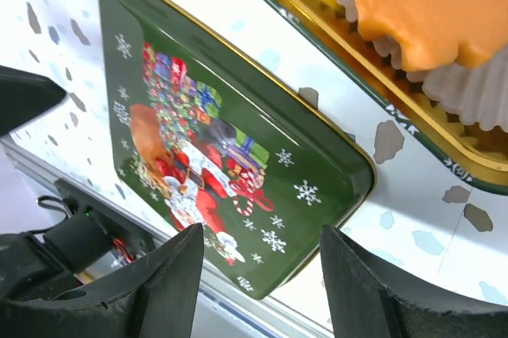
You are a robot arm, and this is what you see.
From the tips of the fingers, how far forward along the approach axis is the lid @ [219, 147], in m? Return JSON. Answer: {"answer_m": 0.051}
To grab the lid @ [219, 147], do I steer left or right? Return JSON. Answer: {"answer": "left"}
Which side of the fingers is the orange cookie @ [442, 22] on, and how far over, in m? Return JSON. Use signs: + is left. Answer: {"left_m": -0.041}
